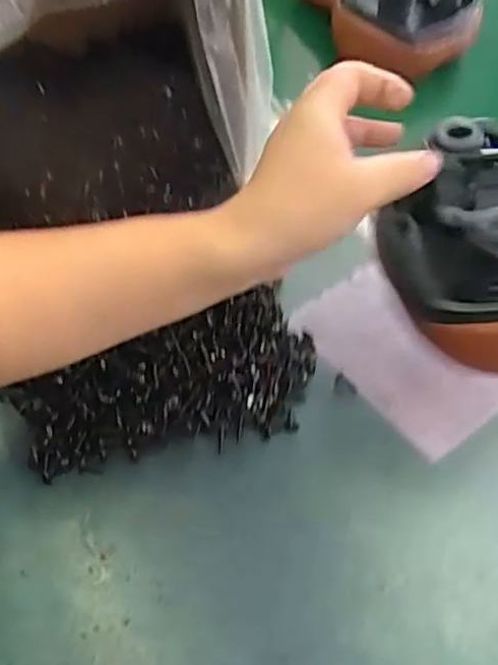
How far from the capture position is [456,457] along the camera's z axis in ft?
1.539

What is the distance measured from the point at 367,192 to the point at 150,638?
0.308 meters

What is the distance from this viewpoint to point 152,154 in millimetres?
532

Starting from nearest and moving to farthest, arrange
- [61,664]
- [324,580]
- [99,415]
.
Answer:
[61,664], [324,580], [99,415]

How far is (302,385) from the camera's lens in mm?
499

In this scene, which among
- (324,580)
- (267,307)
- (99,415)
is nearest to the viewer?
(324,580)

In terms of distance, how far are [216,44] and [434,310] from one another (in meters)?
0.230

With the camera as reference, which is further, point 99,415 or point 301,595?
point 99,415

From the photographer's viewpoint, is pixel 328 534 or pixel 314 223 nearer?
pixel 314 223

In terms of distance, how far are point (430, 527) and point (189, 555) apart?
17.4 centimetres

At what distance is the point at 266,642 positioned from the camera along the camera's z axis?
37.9 centimetres

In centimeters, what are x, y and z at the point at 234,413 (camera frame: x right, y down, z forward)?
(-1.2, 6.7, 48.2)

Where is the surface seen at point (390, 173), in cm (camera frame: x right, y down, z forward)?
(8.0, -8.6, 37.5)

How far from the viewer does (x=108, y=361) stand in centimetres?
50.1

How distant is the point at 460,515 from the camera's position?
1.420 ft

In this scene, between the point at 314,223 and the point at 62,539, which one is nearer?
the point at 314,223

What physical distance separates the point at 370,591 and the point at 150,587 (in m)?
0.151

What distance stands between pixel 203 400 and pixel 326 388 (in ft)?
0.339

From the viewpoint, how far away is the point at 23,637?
1.213ft

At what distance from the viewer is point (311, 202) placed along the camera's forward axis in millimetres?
367

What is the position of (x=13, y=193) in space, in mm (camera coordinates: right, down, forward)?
(-187, -104, 506)

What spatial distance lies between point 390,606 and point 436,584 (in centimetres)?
3.6

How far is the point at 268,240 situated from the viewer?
1.207ft
